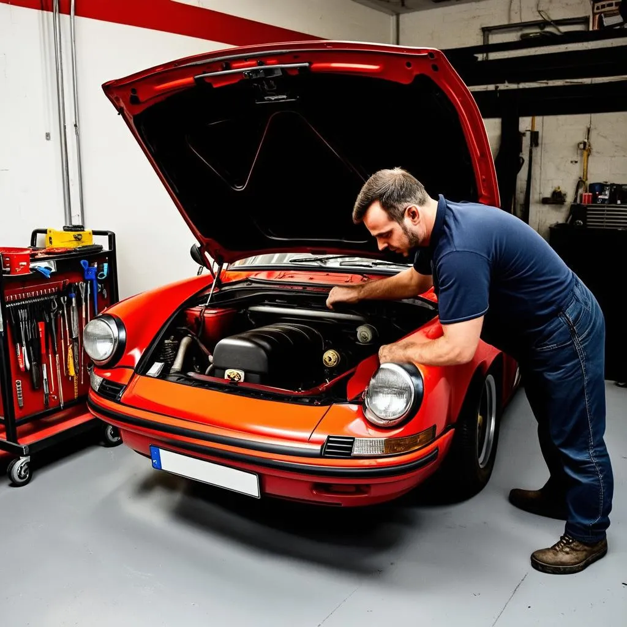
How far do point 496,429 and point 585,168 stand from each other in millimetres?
4326

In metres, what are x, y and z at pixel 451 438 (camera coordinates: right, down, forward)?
(0.50, 0.45, 2.15)

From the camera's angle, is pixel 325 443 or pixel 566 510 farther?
pixel 566 510

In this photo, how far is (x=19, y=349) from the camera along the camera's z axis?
290 centimetres

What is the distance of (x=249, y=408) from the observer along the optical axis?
207 cm

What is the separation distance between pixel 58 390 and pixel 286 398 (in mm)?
1579

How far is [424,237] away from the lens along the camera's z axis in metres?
1.93

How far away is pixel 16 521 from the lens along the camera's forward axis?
2.45 metres

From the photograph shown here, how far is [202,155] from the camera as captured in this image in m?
2.60

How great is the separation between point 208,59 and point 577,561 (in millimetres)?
2179

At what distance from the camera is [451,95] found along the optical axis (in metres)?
1.92

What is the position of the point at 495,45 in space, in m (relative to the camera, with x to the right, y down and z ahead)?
(1.58, -2.33, 5.18)

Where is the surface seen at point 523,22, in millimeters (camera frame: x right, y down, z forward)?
(2204, -3054, 6262)

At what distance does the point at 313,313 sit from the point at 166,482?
104 cm

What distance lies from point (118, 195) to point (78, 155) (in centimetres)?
43

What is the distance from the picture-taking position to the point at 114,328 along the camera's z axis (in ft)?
8.20

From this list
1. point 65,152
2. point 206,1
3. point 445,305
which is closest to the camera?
point 445,305

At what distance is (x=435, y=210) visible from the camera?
75.5 inches

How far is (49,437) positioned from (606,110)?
4247 mm

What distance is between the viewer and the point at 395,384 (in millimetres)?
1930

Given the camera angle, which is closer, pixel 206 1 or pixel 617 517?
pixel 617 517

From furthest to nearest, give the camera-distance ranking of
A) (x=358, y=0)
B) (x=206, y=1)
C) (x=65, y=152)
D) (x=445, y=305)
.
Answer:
1. (x=358, y=0)
2. (x=206, y=1)
3. (x=65, y=152)
4. (x=445, y=305)

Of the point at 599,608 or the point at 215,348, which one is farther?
the point at 215,348
